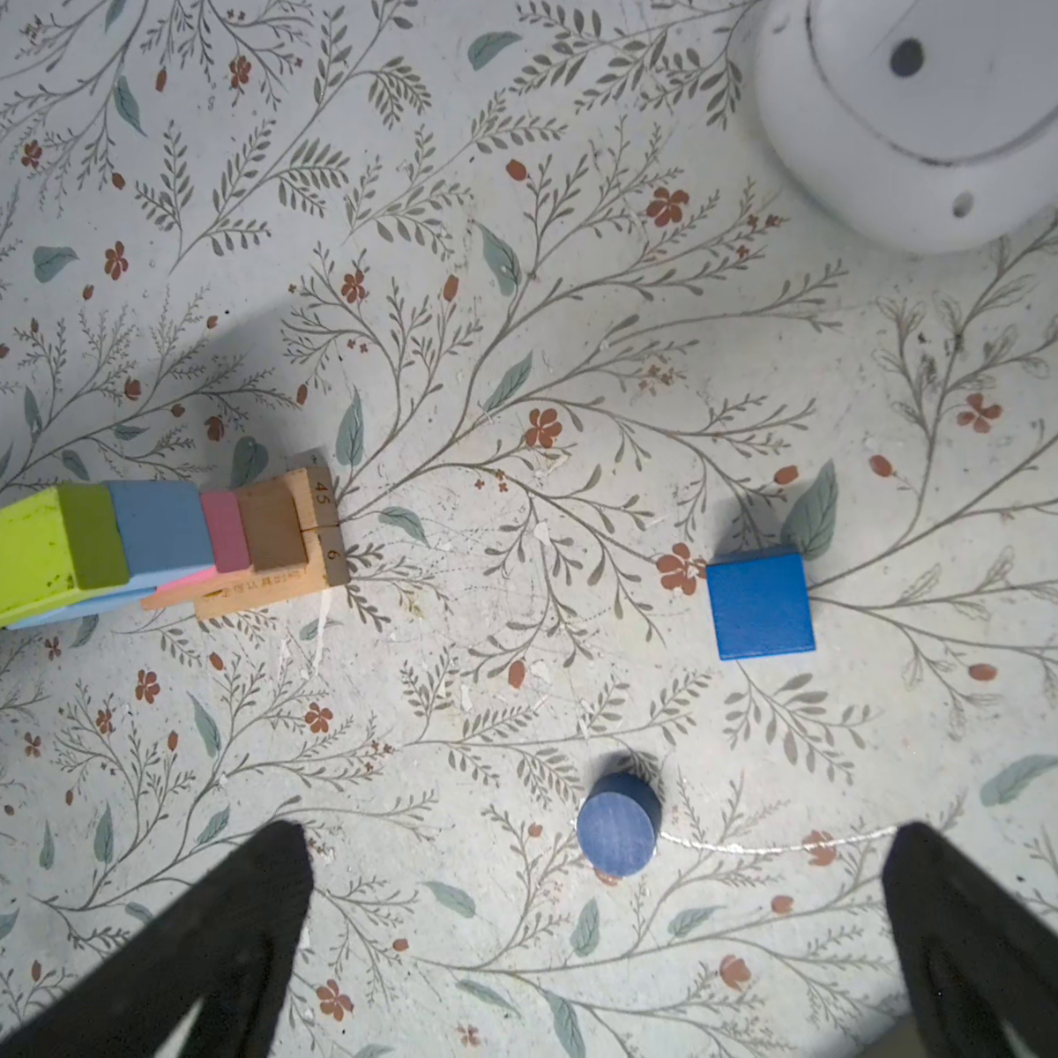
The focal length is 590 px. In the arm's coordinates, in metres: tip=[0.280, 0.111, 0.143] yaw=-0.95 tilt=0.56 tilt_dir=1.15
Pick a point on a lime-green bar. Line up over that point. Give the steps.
Lime-green bar: pixel (23, 558)
Spot straight below the gripper: (699, 661)
Error right in the image ≈ -0.182 m
Error up in the image ≈ 0.040 m
Image right, in the arm's axes = (cos(yaw), sin(yaw)) = (cos(-0.95), sin(-0.95)) = (0.582, -0.813)
Image up, in the arm's axes = (-sin(yaw), cos(yaw)) = (0.813, 0.582)
Move = error right * image right + error up * image up = -0.182 * (0.582, -0.813) + 0.040 * (0.813, 0.582) = (-0.073, 0.171) m
Goal = tip + move = (0.280, 0.111) + (-0.073, 0.171) = (0.207, 0.282) m
Distance to move = sqrt((-0.073)^2 + 0.171^2) = 0.186 m
Lined up to begin with (within 0.02 m)? 0.186 >= 0.02, so no
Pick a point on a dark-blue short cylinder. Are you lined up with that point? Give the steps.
Dark-blue short cylinder: pixel (618, 825)
Spot straight below the gripper: (699, 661)
Error right in the image ≈ -0.028 m
Error up in the image ≈ -0.055 m
Image right, in the arm's axes = (cos(yaw), sin(yaw)) = (cos(-0.95), sin(-0.95)) = (0.582, -0.813)
Image up, in the arm's axes = (-sin(yaw), cos(yaw)) = (0.813, 0.582)
Move = error right * image right + error up * image up = -0.028 * (0.582, -0.813) + (-0.055) * (0.813, 0.582) = (-0.061, -0.009) m
Goal = tip + move = (0.280, 0.111) + (-0.061, -0.009) = (0.219, 0.102) m
Distance to move = sqrt((-0.061)^2 + (-0.009)^2) = 0.062 m
Lined up (within 0.02 m)? 0.062 >= 0.02, so no
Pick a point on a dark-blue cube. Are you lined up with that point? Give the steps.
Dark-blue cube: pixel (762, 605)
Spot straight below the gripper: (699, 661)
Error right in the image ≈ 0.024 m
Error up in the image ≈ 0.025 m
Image right, in the arm's axes = (cos(yaw), sin(yaw)) = (cos(-0.95), sin(-0.95)) = (0.582, -0.813)
Image up, in the arm's axes = (-sin(yaw), cos(yaw)) = (0.813, 0.582)
Move = error right * image right + error up * image up = 0.024 * (0.582, -0.813) + 0.025 * (0.813, 0.582) = (0.034, -0.005) m
Goal = tip + move = (0.280, 0.111) + (0.034, -0.005) = (0.314, 0.106) m
Distance to move = sqrt(0.034^2 + (-0.005)^2) = 0.034 m
Lined up (within 0.02 m)? 0.034 >= 0.02, so no
